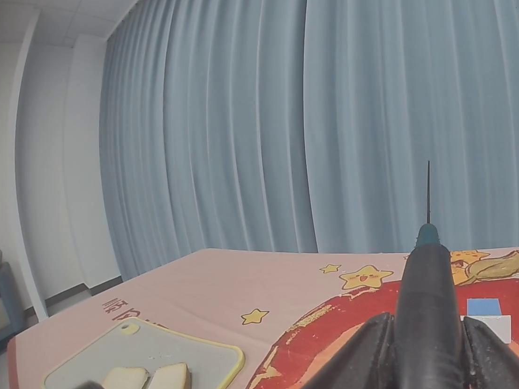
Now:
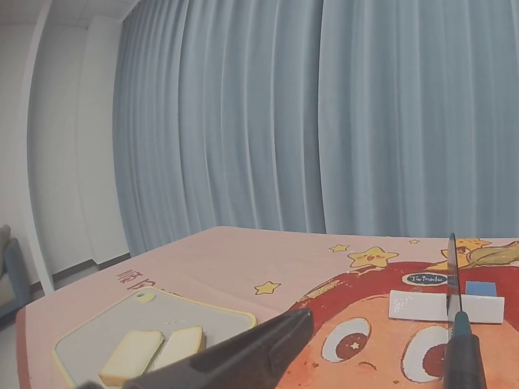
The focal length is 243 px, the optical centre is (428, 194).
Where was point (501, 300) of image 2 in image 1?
[507, 318]
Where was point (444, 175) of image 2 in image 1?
[435, 185]
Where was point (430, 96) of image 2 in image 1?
[417, 105]
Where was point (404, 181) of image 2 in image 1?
[395, 193]
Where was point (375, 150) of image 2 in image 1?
[364, 163]
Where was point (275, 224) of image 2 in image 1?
[265, 242]
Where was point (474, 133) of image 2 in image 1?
[464, 141]
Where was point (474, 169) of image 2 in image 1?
[466, 177]
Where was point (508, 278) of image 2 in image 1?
[511, 292]
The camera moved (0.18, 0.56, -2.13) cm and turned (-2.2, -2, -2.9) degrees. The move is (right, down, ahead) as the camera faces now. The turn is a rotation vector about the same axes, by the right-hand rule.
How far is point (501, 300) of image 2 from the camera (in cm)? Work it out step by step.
In image 1: (507, 318)
Lens distortion: too large to triangulate
Depth by eye ≈ 22.3 cm
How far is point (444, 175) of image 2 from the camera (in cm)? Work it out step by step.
In image 1: (435, 185)
Lens distortion: small
Without the rotation = (435, 185) rotated by (2.2, 2, 2.9) degrees = (444, 176)
Parallax in y = 176 - 175 = 1 px, too small to triangulate
Depth by eye ≈ 93.1 cm
